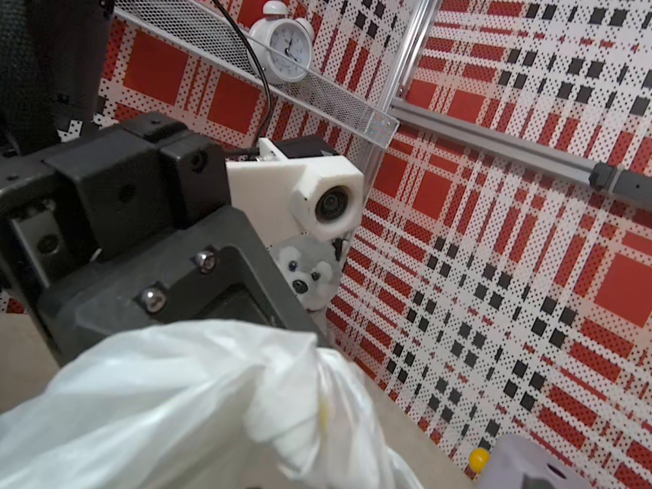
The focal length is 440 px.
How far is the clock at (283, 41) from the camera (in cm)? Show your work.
True size ≈ 8.5 cm
Edge pixels: (265, 73), (298, 18)
Apparent size = √((298 - 265)² + (73 - 18)²) = 64 px
Depth = focal length · true size / apparent size = 440 · 8.5 / 64 = 58.4 cm
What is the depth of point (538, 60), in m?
0.686
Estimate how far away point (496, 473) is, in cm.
54.6
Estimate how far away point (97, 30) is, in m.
0.179
